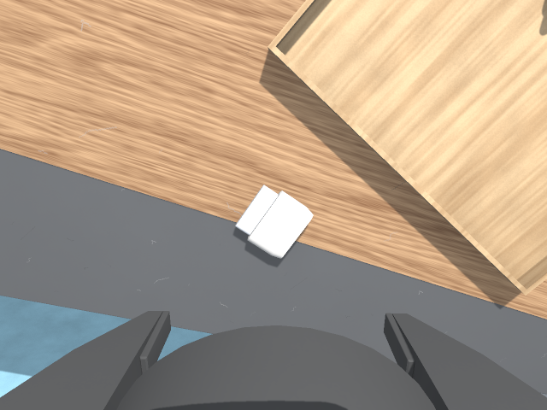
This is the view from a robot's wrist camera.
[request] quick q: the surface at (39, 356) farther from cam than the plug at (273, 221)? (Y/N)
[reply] Y.
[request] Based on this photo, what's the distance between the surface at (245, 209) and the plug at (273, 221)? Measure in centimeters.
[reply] Approximately 2.0 centimeters.
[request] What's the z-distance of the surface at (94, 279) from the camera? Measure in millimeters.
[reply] Approximately 251 millimeters.
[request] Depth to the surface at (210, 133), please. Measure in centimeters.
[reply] Approximately 22.0 centimeters.
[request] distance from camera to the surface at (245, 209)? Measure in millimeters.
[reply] Approximately 234 millimeters.
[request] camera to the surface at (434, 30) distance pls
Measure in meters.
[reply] Approximately 0.199 meters.
